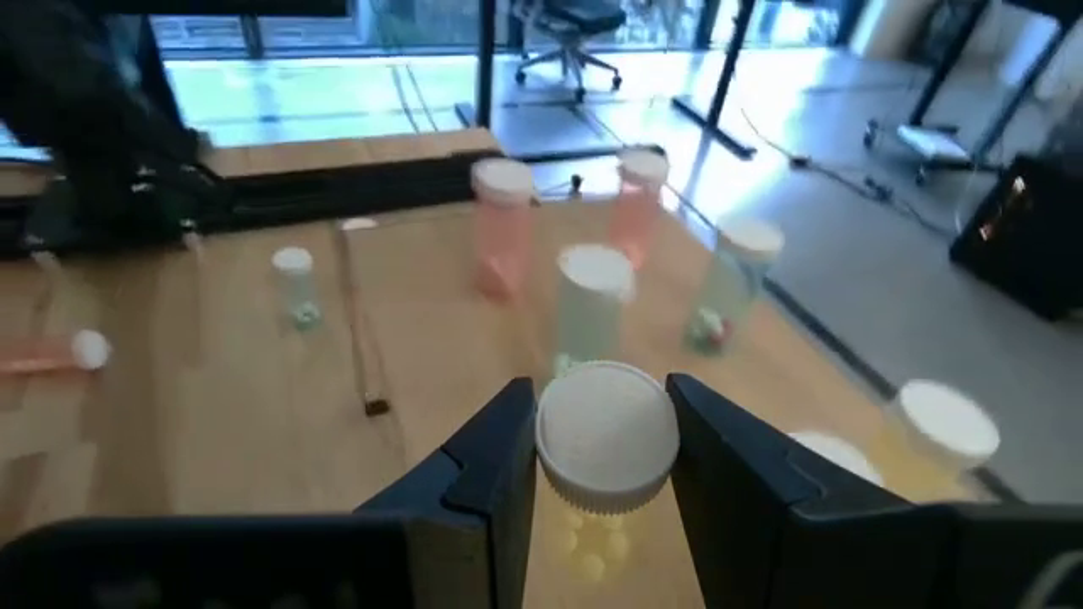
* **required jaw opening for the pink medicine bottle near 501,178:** 1 inch
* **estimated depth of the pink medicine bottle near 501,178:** 9 inches
